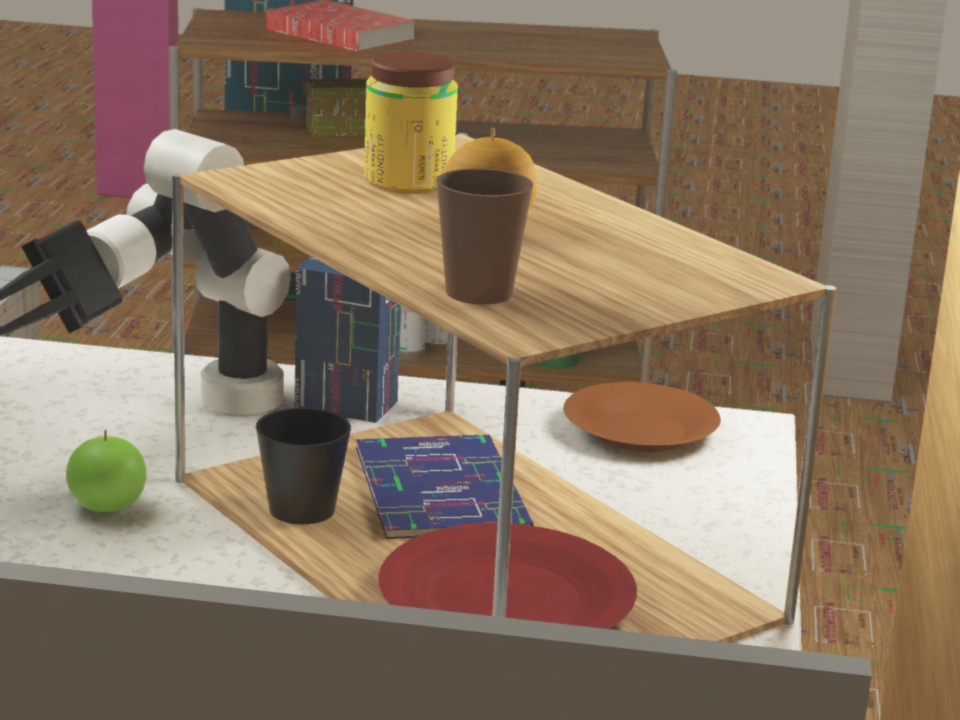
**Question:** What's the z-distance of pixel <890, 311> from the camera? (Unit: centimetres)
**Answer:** 369 cm.

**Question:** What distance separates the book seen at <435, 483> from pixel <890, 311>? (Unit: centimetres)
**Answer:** 209 cm.

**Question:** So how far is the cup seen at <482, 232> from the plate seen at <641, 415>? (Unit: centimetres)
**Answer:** 63 cm.

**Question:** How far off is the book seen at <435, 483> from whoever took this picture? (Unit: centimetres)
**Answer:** 178 cm.

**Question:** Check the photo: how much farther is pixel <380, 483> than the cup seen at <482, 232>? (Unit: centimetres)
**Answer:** 38 cm.

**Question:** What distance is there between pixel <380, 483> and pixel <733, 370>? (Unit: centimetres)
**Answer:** 218 cm.

